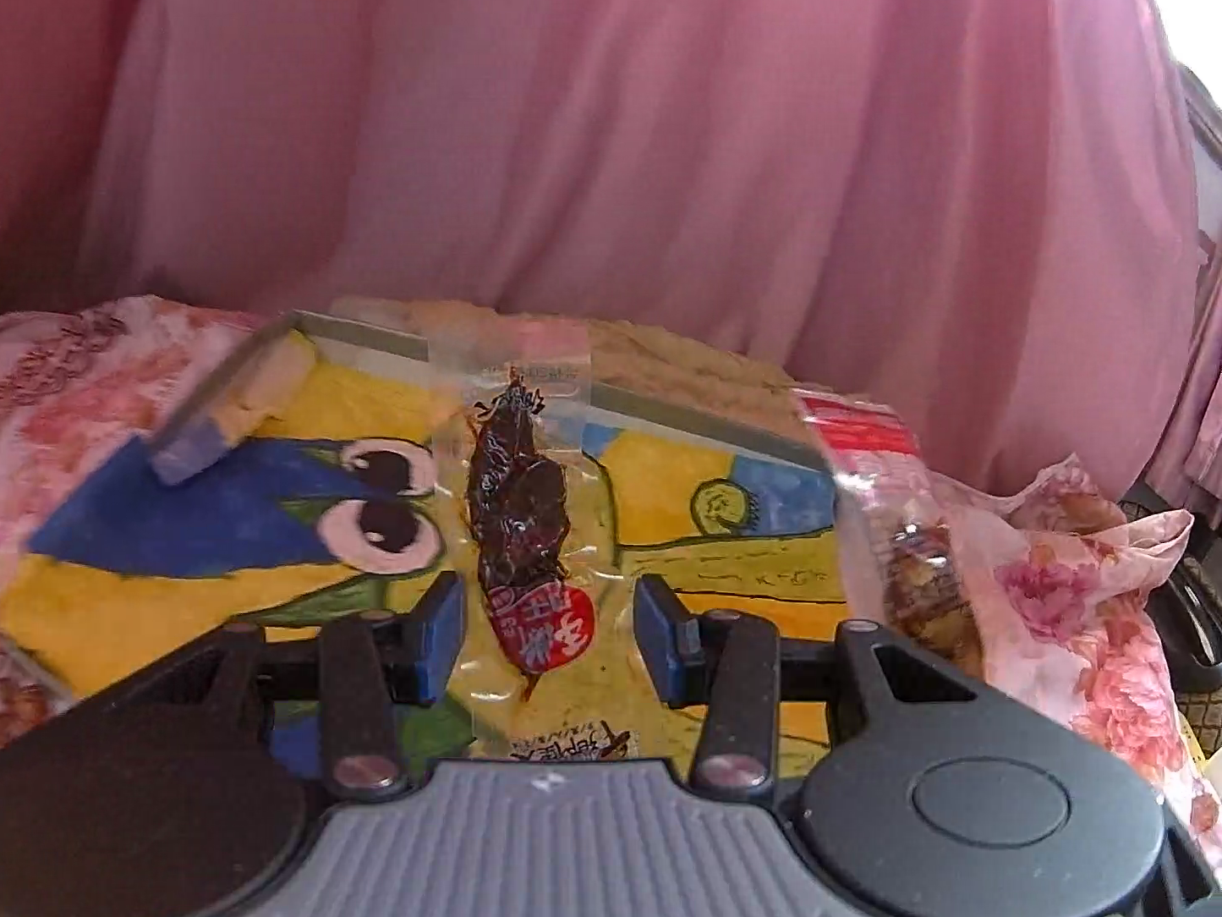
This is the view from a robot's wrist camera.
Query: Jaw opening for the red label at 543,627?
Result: 2.5 cm.
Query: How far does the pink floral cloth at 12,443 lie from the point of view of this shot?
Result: 25.1 cm.
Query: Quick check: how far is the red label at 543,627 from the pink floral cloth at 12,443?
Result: 31.6 cm.
